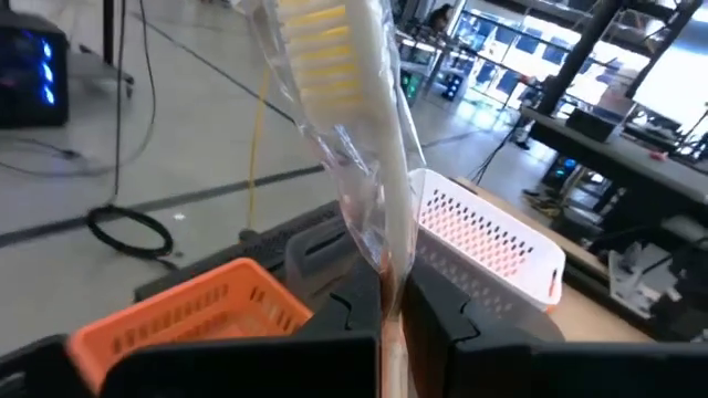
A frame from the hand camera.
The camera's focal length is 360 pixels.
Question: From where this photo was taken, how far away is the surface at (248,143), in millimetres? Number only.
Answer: 2464

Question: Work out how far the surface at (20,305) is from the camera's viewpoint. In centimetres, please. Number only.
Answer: 105.2

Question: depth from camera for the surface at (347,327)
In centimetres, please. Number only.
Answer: 6.3

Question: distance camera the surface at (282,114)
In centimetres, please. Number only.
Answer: 316.4

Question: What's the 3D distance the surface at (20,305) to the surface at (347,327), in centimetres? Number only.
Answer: 143.2

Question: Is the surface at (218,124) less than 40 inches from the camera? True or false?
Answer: false

